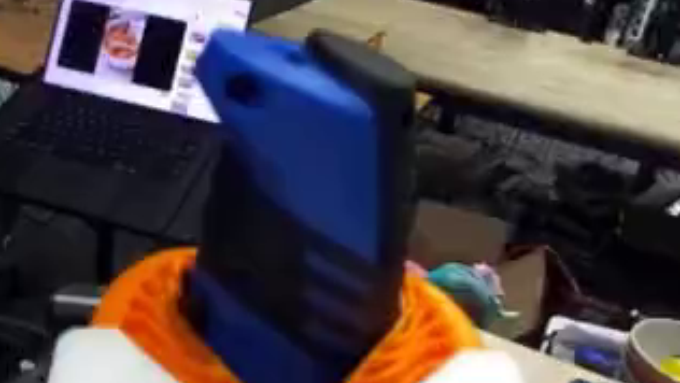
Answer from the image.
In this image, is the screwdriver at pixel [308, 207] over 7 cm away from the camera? Yes
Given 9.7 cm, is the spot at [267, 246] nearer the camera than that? No
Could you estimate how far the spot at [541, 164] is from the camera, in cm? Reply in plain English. Looking through the camera, the spot at [541, 164] is about 309.6 cm away.
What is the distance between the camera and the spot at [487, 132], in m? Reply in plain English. The distance from the camera to the spot at [487, 132] is 3.616 m.
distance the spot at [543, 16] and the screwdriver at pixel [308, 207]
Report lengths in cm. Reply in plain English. Measured point to point, the spot at [543, 16] and the screwdriver at pixel [308, 207] are 284.9 cm apart.
